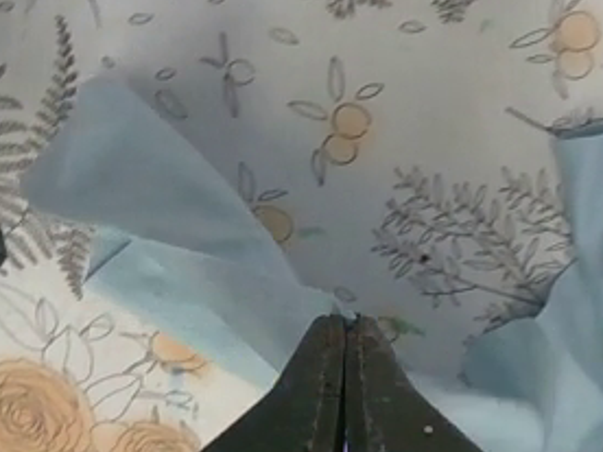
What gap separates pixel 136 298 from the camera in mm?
194

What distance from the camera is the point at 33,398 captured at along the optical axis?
0.856ft

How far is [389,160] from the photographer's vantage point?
0.23m

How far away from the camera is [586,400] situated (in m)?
0.23

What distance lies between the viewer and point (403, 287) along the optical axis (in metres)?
0.23

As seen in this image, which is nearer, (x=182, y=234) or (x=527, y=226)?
(x=182, y=234)

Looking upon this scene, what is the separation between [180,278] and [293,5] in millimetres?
79

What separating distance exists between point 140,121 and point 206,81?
2.6cm

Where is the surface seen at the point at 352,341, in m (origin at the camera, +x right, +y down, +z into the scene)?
(0.008, 0.018, 0.131)

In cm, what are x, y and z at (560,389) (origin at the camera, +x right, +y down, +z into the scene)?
(7.1, 4.5, 22.9)

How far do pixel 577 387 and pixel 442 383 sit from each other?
1.44 inches

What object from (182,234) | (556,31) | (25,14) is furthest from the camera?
(25,14)

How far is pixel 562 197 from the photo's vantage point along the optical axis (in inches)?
8.63

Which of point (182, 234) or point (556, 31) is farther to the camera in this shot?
point (556, 31)

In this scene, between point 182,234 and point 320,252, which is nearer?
point 182,234

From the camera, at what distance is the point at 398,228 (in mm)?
229

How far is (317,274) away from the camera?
0.24 m

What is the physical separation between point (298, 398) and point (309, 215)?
13.0cm

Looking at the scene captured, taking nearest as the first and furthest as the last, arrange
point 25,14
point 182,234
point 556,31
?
point 182,234 → point 556,31 → point 25,14

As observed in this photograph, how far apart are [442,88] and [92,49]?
3.66 inches

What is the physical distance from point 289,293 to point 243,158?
64mm

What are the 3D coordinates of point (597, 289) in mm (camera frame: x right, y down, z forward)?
(76, 16, 215)

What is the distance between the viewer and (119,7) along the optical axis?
22.7 centimetres
